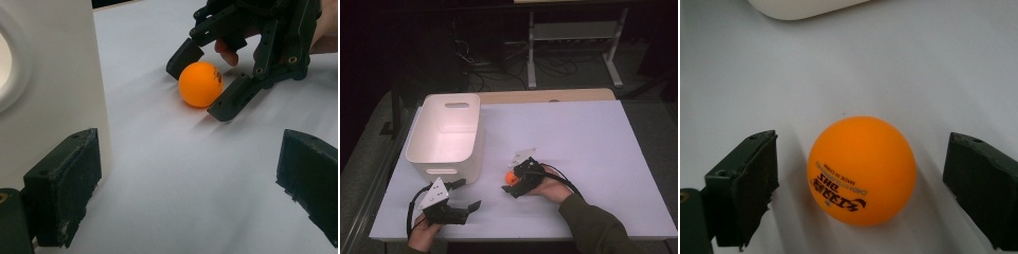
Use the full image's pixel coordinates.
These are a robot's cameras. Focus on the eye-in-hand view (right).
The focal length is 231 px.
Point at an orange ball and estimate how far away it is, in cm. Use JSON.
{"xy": [861, 170], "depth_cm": 7.0}
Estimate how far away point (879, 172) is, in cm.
7.1
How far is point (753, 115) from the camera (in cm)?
12.3
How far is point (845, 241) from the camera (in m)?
0.095
